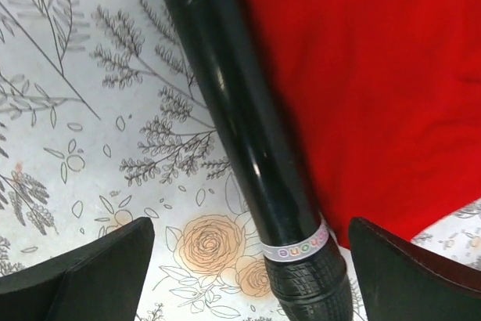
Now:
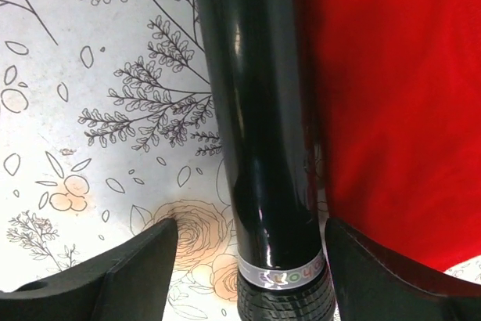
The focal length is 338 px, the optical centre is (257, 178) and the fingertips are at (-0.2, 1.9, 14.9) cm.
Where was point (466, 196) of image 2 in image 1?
[415, 170]
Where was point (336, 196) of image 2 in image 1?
[318, 187]
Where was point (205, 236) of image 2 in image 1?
[225, 243]
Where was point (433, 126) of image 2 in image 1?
[373, 123]
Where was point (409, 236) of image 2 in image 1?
[380, 209]
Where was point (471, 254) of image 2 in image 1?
[434, 217]
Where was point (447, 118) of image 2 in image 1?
[382, 115]
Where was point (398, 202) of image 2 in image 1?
[364, 184]
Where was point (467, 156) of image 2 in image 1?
[406, 139]
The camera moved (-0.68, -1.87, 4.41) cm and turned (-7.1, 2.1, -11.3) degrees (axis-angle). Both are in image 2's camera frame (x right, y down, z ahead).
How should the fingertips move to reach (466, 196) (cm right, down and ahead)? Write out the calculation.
Match in image 1: (415, 170)
Lens distortion: small
Corrected for the turn = (415, 170) rotated by (7.1, -2.1, 11.3) degrees = (404, 158)
Disparity in x = 404 - 466 = -62 px
Pixels from centre = 404 - 257 = 147 px
Depth = (focal length * move right - pixels from centre * move ahead) / disparity = (338 * (-0.68) - 147 * 4.41) / (-62) = (-229.84 - 648.27) / (-62) = -878.11 / (-62) = 14.2 cm
Right of the camera = (x - centre x) * depth / focal length = (466 - 257) * 14.2 / 338 = 8.8 cm
Down from the camera = (y - centre y) * depth / focal length = (196 - 178) * 14.2 / 338 = 0.8 cm
Offset = (right, down, depth) - fingertips = (8.8, 0.8, 14.2) - (-0.2, 1.9, 14.9) = (9.0, -1.1, -0.7) cm
Between the fingers? no
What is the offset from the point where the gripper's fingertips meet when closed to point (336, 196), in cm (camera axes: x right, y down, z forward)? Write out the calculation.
Match in image 1: (318, 187)
Lens distortion: small
Corrected for the turn = (318, 187) rotated by (7.1, -2.1, 11.3) degrees = (307, 156)
Disparity in y = 156 - 196 = -40 px
Pixels from centre = 156 - 178 = -22 px
Depth = (focal length * move down - pixels from centre * move ahead) / disparity = (338 * (-1.87) - (-22) * 4.41) / (-40) = (-632.06 - (-97.02)) / (-40) = -535.04 / (-40) = 13.4 cm
Right of the camera = (x - centre x) * depth / focal length = (336 - 257) * 13.4 / 338 = 3.1 cm
Down from the camera = (y - centre y) * depth / focal length = (196 - 178) * 13.4 / 338 = 0.7 cm
Offset = (right, down, depth) - fingertips = (3.1, 0.7, 13.4) - (-0.2, 1.9, 14.9) = (3.3, -1.2, -1.5) cm
Between the fingers? no
